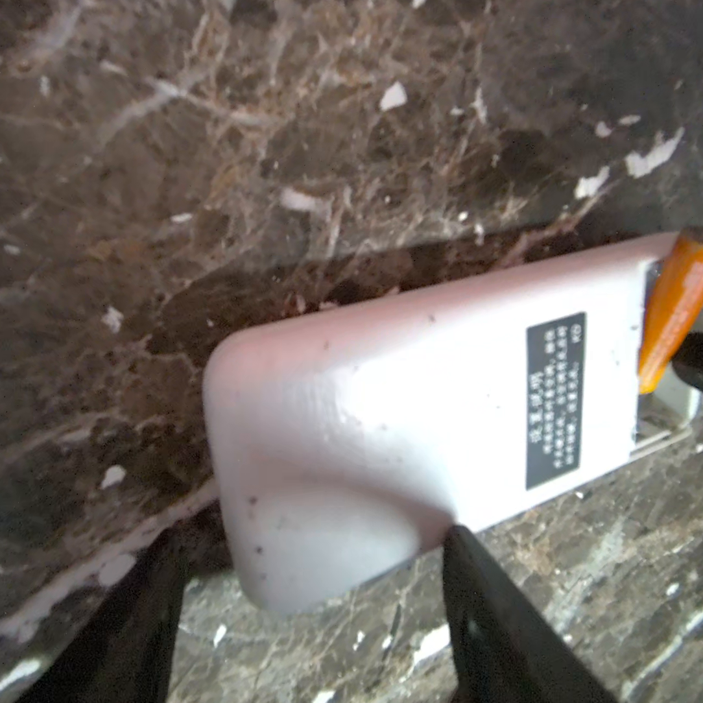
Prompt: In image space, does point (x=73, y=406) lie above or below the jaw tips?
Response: above

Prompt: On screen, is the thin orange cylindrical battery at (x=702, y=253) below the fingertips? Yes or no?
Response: no

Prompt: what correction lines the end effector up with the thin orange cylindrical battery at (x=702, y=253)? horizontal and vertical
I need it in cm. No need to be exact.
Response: right by 9 cm and up by 5 cm

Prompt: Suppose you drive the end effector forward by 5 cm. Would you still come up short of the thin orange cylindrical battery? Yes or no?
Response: no

